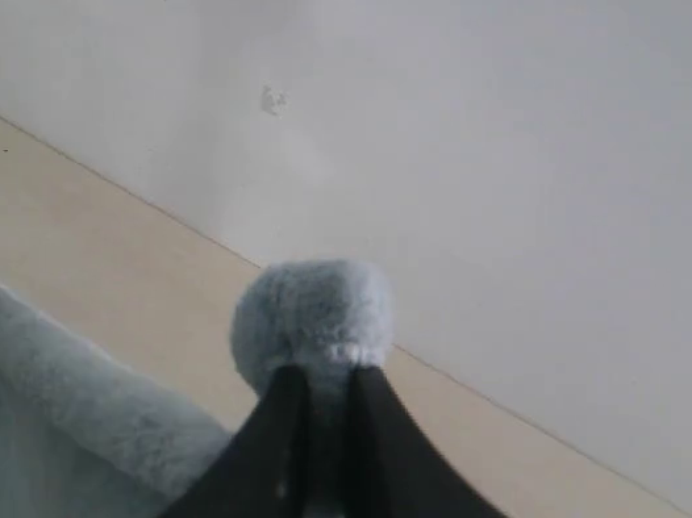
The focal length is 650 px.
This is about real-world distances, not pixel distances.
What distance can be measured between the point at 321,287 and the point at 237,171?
0.687 meters

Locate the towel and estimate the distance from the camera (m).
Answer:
(308, 314), 0.118 m

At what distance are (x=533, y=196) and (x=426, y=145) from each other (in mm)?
117

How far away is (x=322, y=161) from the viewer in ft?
2.376

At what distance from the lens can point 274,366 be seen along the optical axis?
119 millimetres

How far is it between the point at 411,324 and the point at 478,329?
0.084 meters

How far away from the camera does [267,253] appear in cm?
83.8

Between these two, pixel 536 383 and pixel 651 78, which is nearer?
pixel 651 78

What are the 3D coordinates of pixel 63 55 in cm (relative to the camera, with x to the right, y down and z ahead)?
(-35.6, -25.6, 81.0)

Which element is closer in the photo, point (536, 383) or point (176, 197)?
point (536, 383)

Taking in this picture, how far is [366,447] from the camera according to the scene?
0.090 m

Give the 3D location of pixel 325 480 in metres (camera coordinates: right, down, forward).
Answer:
(-0.003, 0.038, 0.111)

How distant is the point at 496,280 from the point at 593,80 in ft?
0.776

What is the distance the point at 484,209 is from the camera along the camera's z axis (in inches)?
26.36

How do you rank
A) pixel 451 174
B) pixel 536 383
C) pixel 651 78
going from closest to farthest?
pixel 651 78, pixel 451 174, pixel 536 383

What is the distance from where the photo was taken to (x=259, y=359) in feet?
0.403

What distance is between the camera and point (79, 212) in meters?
0.835

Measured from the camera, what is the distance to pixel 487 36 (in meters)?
0.577
